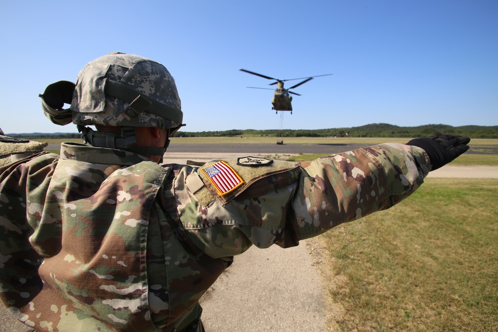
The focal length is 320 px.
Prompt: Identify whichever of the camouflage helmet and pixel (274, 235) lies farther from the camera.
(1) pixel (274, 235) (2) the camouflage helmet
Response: 2

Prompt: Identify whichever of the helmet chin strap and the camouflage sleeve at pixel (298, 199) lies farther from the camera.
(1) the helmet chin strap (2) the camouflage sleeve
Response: 1

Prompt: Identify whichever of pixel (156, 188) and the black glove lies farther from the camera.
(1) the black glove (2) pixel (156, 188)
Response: 1

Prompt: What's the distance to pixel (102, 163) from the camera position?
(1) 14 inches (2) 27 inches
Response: 2

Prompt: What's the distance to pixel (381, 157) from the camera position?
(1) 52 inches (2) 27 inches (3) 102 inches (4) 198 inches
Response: 2

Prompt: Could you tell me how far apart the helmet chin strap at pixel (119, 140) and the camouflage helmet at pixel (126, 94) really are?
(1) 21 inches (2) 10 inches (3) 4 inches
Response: 3

